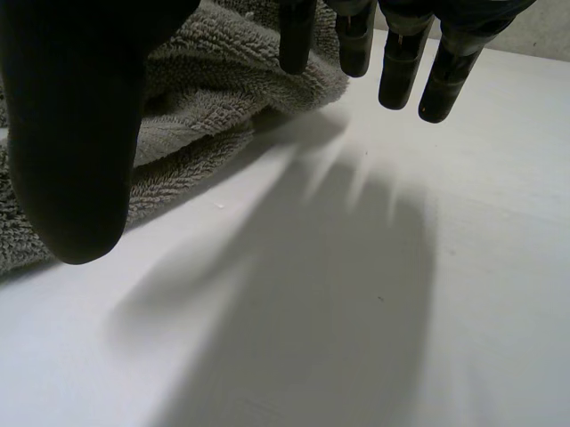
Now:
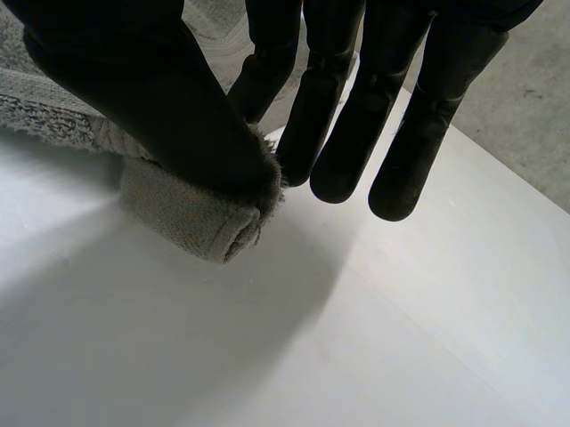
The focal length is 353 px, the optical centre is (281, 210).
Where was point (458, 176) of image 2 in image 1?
[553, 97]
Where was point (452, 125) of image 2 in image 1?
[504, 52]
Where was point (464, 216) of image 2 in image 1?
out of view
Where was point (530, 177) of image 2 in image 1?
out of view
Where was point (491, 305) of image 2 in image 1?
out of view
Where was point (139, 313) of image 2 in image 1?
[453, 316]
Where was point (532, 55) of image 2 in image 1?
out of view
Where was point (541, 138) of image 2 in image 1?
out of view
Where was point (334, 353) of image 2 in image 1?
out of view
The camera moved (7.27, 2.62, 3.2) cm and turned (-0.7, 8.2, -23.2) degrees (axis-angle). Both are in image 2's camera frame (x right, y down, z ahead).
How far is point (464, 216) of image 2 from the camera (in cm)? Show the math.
In image 1: out of view, so can't triangulate
Depth by eye ~ 31.4 cm
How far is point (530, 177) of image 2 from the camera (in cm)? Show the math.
In image 1: out of view, so can't triangulate
Depth by eye ~ 60.4 cm
